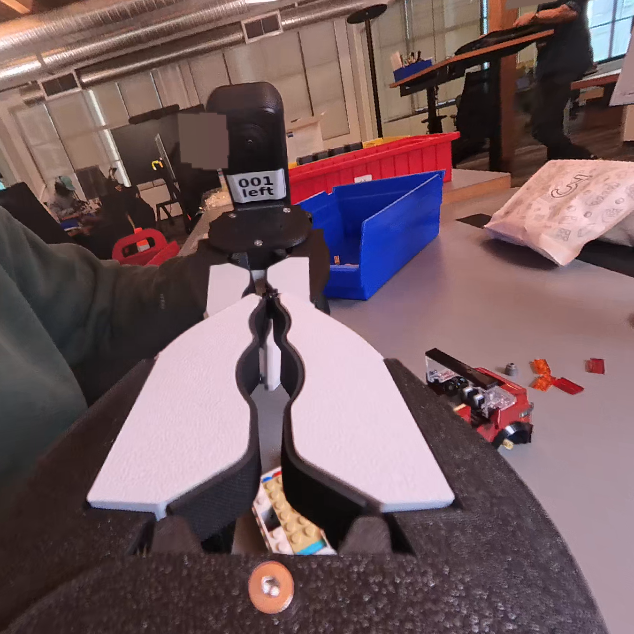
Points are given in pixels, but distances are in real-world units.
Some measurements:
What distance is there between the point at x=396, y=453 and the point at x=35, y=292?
~405 millimetres

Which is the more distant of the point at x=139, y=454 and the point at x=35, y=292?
That's the point at x=35, y=292.

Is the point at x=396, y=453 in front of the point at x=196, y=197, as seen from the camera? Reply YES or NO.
YES

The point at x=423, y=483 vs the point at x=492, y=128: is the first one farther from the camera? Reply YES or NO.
NO

